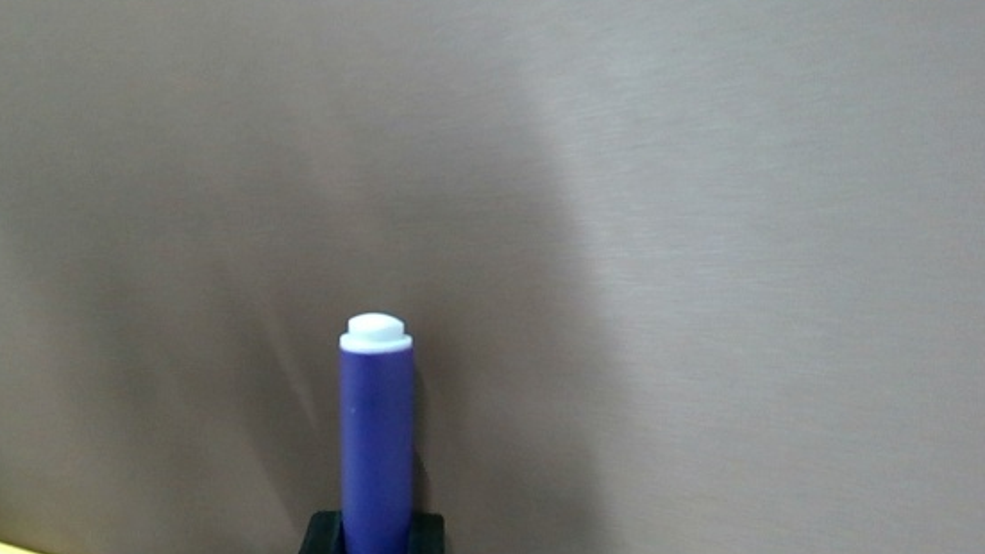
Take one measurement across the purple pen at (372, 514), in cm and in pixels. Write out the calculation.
Actual span: about 1.5 cm
Edge pixels: (342, 514), (412, 514)
Span in the image = 412 - 342 = 70 px
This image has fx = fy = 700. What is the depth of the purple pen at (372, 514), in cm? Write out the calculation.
Distance from the camera = focal length * actual span / span in the image = 700 * 1.5 / 70 = 15.0 cm
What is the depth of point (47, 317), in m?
0.17
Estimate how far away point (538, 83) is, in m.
0.15
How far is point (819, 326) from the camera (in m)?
0.15
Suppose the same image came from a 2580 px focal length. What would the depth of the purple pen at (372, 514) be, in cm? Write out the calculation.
Distance from the camera = focal length * actual span / span in the image = 2580 * 1.5 / 70 = 55.3 cm
